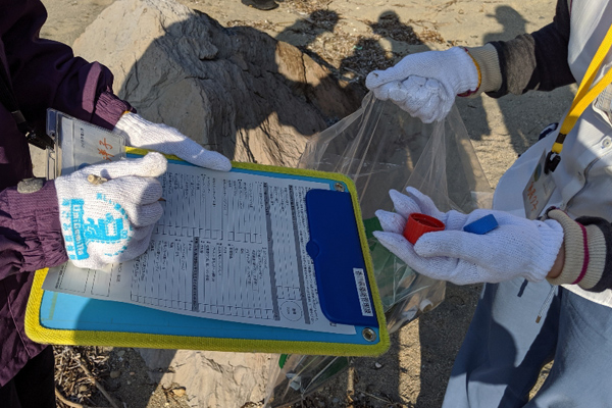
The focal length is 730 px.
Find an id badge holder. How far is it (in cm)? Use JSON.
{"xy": [79, 144], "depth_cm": 73.4}
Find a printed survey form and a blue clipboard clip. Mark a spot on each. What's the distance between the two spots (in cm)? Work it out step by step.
Printed survey form: at (220, 253), depth ~ 74.8 cm
Blue clipboard clip: at (339, 259), depth ~ 77.2 cm
Gap in the image plane ~ 12.3 cm
Depth gap = 77.2 - 74.8 = 2.4 cm
Total distance = sqrt(gap in the image plane**2 + depth gap**2) = sqrt(12.3**2 + 2.4**2) = 12.5 cm
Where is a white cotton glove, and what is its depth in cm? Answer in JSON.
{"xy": [470, 247], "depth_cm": 72.6}
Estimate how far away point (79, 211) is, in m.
0.690
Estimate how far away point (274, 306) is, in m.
0.717
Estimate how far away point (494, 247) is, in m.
0.731
